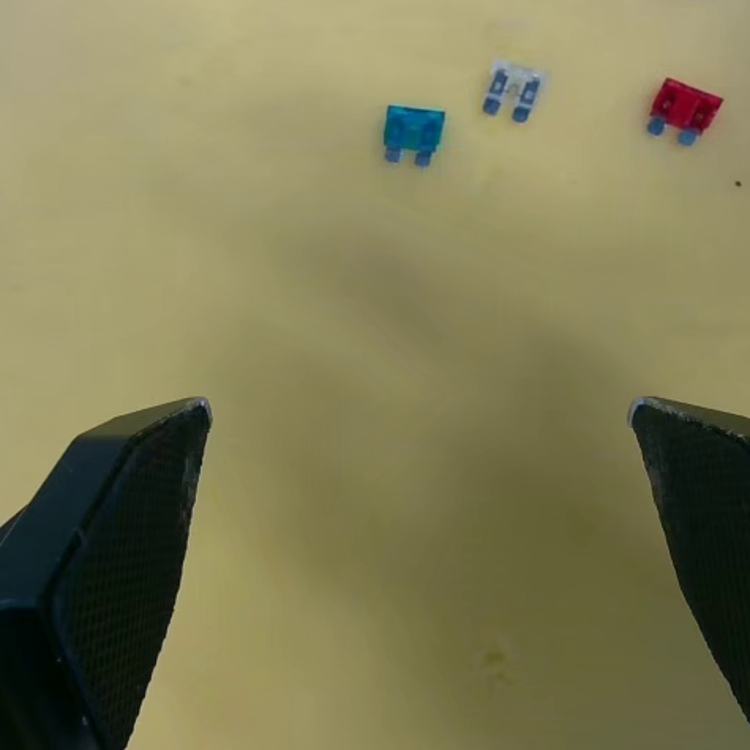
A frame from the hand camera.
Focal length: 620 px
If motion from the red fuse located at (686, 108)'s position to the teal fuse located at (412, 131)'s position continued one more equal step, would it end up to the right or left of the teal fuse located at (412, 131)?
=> left
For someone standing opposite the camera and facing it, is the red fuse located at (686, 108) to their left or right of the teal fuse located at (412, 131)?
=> left
